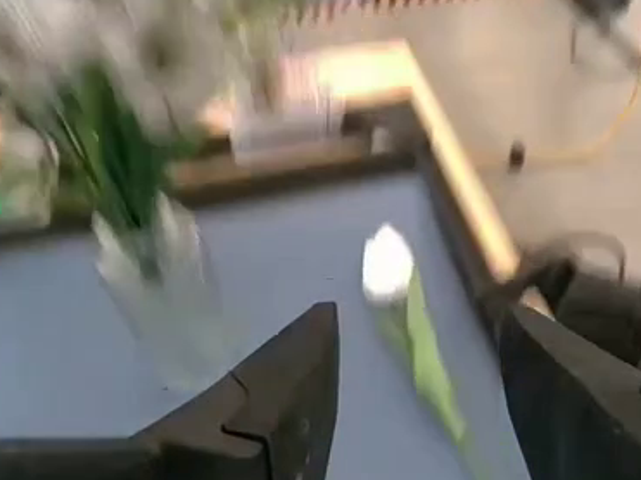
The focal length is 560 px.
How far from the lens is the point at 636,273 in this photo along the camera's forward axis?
136.2 cm

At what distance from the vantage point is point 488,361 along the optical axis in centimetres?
34.5

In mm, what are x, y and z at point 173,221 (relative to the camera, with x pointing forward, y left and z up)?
(268, 68, 9)

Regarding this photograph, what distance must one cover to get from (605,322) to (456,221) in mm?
344

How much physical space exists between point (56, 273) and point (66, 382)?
89mm

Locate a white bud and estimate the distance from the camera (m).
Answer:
(387,263), 0.370 m

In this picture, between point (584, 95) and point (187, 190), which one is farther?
point (584, 95)

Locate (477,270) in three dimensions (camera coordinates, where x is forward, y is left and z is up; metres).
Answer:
(0.370, -0.107, -0.020)

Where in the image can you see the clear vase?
(163,290)

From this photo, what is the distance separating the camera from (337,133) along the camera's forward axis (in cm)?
46.9

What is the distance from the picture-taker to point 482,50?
6.583ft

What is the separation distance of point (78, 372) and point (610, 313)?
0.565 metres

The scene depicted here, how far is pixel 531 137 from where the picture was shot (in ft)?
5.590

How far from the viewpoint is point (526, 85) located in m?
1.869

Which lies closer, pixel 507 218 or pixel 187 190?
pixel 187 190

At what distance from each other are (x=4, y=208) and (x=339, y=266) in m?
0.249

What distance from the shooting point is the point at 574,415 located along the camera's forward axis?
0.244 feet

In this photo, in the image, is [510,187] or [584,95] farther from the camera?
[584,95]

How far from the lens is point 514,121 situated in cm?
175.4
